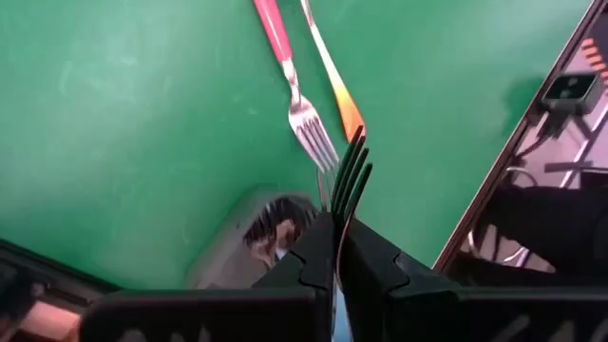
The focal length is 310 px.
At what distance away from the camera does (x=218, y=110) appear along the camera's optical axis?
0.243 m

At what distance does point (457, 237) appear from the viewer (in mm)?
365

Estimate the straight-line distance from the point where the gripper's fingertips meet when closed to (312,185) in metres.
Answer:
0.173

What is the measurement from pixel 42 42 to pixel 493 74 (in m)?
0.416

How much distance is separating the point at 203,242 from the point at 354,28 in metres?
0.230

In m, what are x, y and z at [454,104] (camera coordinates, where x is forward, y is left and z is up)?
(0.335, -0.161, 0.075)

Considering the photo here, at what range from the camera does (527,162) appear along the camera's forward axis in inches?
15.01

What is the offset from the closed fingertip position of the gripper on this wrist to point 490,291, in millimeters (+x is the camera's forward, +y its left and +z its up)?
(-74, -11, 5)

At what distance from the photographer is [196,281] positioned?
0.800 ft

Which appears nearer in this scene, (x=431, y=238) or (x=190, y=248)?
(x=190, y=248)

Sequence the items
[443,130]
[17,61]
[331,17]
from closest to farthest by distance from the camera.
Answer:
[17,61] → [331,17] → [443,130]

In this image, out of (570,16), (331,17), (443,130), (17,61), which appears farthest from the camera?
(570,16)

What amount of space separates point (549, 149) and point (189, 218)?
43.0 centimetres

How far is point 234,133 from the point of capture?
0.250 m

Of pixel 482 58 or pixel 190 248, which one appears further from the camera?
pixel 482 58

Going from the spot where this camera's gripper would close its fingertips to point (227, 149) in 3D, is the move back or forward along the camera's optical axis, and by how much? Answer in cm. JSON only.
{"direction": "forward", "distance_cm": 13.9}

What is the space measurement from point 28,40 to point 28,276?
0.153 meters

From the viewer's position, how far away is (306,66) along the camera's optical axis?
0.268 metres

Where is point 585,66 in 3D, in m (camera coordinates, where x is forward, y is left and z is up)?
(0.399, -0.365, 0.140)

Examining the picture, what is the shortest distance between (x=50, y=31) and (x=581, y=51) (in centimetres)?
56.3

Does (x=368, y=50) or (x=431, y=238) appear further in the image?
(x=431, y=238)

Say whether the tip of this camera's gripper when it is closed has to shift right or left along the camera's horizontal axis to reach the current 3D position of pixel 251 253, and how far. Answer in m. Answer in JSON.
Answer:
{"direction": "left", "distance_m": 0.055}

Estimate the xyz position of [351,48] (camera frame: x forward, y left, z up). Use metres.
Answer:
(0.281, -0.041, 0.114)

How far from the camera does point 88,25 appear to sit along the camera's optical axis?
206 millimetres

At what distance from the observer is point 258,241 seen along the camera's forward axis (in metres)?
0.245

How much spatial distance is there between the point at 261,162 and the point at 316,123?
6.0 cm

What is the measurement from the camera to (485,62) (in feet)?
1.125
